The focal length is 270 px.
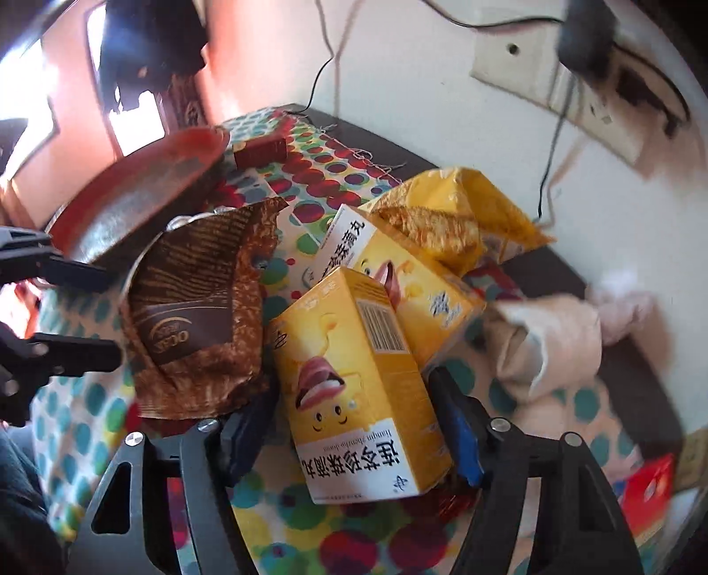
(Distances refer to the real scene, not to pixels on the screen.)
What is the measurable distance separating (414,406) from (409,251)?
5.7cm

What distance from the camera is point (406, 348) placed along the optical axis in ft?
0.303

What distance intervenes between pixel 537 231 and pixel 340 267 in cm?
12.6

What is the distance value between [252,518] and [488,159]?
322 millimetres

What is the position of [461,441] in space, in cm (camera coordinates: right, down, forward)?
(3.4, 4.2, 7.2)

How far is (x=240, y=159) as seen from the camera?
0.812 ft

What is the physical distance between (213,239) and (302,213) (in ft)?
0.342

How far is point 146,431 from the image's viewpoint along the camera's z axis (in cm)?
10.7

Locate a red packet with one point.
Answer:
(645, 490)

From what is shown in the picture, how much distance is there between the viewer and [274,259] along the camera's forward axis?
176 millimetres

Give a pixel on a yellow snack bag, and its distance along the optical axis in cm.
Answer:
[460,212], 10.4 cm

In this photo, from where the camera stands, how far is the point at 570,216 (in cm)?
17.1

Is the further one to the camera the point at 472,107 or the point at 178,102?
the point at 178,102

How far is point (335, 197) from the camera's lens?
0.217m

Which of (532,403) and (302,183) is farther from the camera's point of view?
(302,183)

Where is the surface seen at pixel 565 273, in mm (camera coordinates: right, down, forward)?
(179, -26, 177)

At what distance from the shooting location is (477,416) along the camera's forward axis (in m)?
0.075

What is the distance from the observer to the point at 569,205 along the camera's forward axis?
167 millimetres

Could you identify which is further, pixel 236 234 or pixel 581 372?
pixel 236 234
